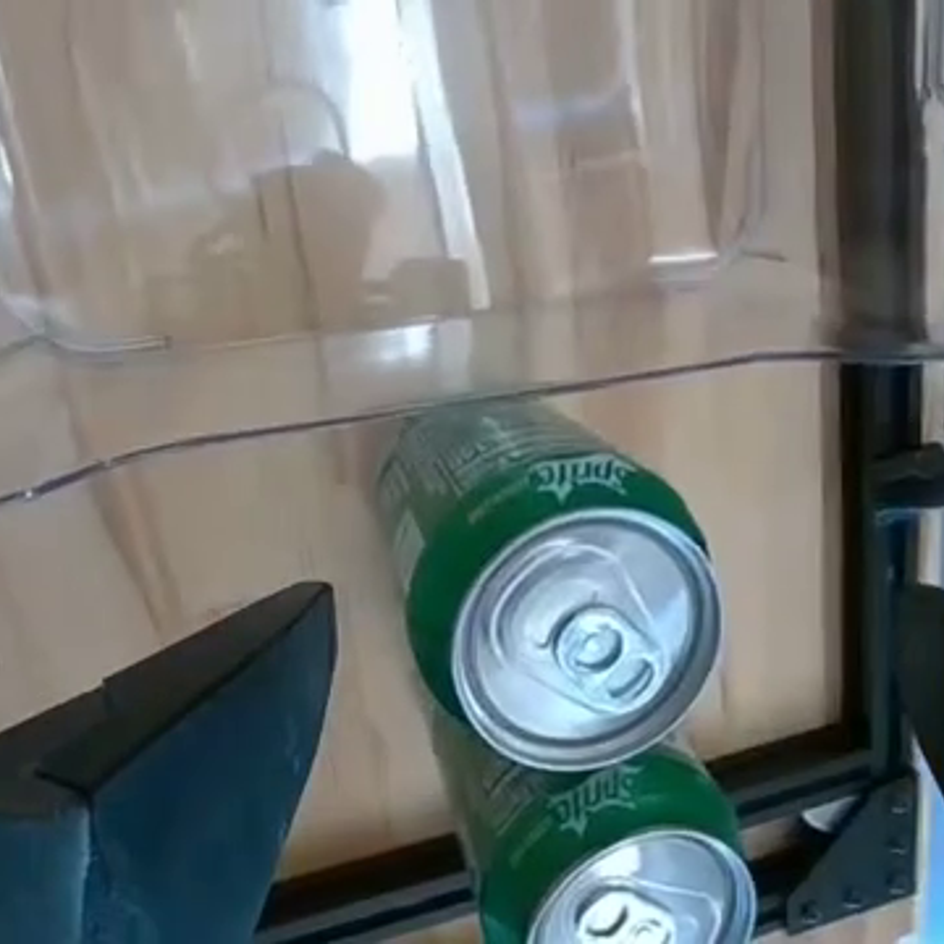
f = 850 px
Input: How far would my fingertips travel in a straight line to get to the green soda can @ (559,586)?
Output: 4.4 centimetres
